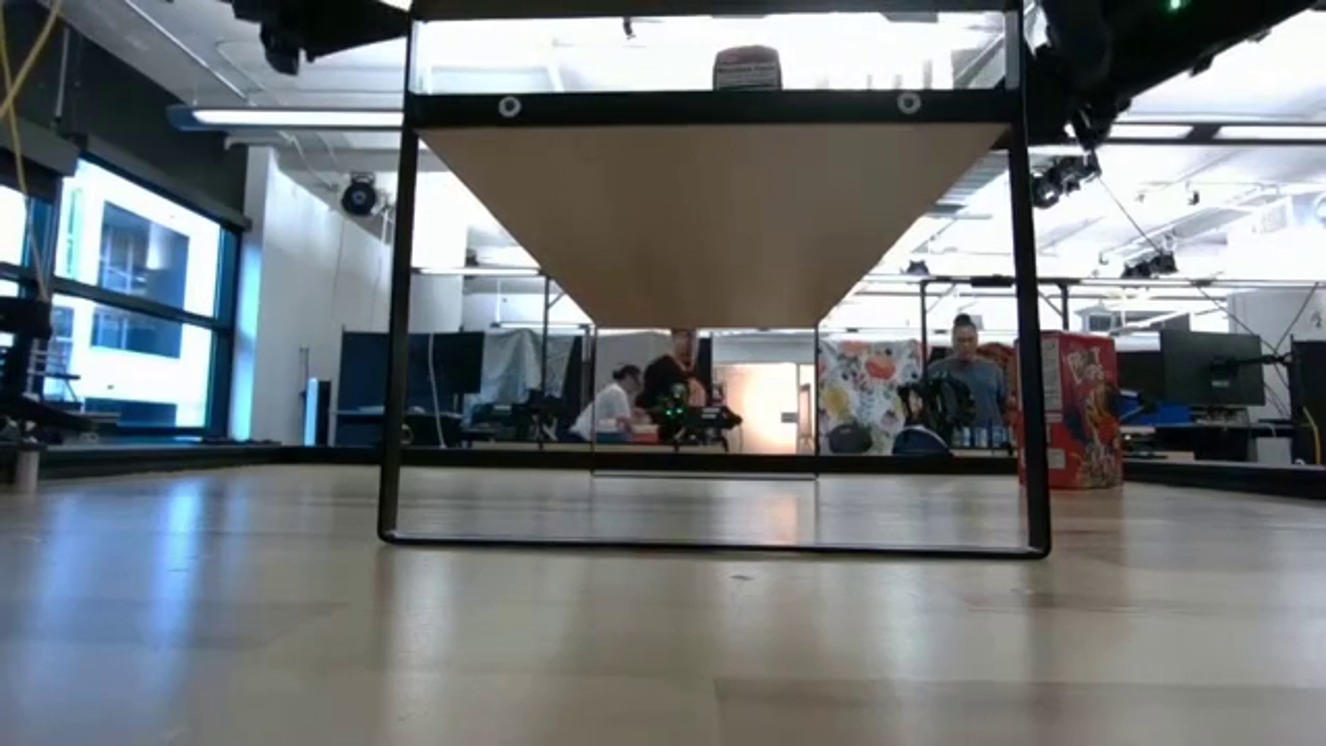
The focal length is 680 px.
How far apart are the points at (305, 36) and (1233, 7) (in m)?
0.550
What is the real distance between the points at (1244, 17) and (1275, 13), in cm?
1.5
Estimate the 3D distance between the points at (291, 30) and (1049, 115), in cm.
48.0
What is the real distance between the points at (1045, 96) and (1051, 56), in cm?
2.1
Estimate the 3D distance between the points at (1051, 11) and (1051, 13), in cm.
0.1
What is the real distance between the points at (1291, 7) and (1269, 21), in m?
0.010
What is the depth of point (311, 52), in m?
0.452
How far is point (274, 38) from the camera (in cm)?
45.2
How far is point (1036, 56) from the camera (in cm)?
39.7
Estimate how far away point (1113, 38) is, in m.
0.334
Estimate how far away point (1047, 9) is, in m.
0.346
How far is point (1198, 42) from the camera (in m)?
0.367
